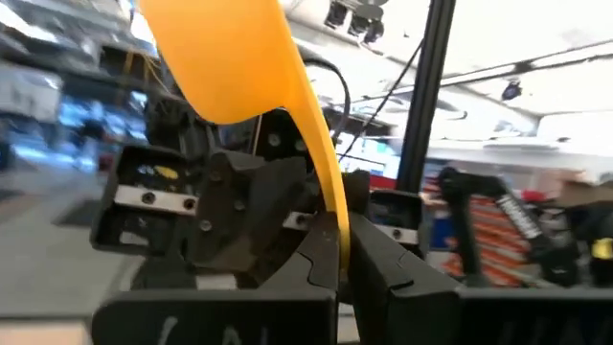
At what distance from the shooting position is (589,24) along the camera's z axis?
3.037 meters

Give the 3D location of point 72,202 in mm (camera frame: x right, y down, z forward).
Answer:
(-3075, 351, 3986)

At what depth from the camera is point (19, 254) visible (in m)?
2.465

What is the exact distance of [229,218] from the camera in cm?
14.4

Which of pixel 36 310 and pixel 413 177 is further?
pixel 36 310

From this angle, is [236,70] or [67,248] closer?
[236,70]

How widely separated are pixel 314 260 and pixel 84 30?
5565 millimetres

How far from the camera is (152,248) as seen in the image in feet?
0.526

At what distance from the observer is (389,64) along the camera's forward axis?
4.263 m

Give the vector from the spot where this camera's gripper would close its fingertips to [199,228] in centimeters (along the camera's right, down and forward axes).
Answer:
(-6.1, 0.6, 3.5)

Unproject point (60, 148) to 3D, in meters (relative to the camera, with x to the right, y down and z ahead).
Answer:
(-3.481, -0.388, 4.302)

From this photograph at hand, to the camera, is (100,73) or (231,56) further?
(100,73)

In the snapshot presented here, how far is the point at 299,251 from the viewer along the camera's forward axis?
0.246ft

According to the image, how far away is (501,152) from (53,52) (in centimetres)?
661.3

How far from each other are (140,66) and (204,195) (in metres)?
5.145

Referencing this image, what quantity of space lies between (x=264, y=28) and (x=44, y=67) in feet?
18.424

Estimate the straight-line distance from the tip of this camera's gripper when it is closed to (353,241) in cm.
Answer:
2.6

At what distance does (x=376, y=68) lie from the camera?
14.019 feet

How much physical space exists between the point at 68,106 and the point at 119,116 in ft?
2.182

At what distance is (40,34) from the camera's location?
412.0 centimetres

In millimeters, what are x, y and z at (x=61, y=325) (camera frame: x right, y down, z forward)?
(-398, 241, 494)

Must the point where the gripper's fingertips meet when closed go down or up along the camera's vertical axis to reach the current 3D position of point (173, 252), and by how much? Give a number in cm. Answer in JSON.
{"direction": "down", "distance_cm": 2.1}

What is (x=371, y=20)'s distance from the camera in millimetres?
3519

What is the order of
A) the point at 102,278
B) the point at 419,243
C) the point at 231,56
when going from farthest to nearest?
1. the point at 102,278
2. the point at 419,243
3. the point at 231,56

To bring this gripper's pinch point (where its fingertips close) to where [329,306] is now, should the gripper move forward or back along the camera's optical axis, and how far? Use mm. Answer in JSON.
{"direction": "back", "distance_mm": 73}

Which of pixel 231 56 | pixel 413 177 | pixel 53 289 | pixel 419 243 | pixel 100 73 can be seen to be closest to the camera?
pixel 231 56

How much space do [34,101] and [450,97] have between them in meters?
6.012
